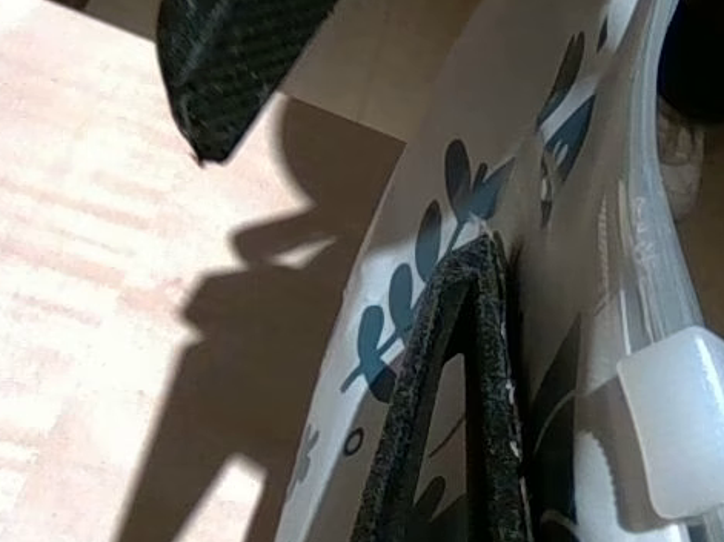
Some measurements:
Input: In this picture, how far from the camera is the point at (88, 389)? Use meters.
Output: 0.269 m
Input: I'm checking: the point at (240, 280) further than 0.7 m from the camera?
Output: no
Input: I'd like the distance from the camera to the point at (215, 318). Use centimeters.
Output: 28.9 cm
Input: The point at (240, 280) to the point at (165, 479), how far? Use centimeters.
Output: 6.5 cm
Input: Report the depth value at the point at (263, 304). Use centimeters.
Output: 29.6 cm
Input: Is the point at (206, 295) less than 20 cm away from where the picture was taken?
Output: no
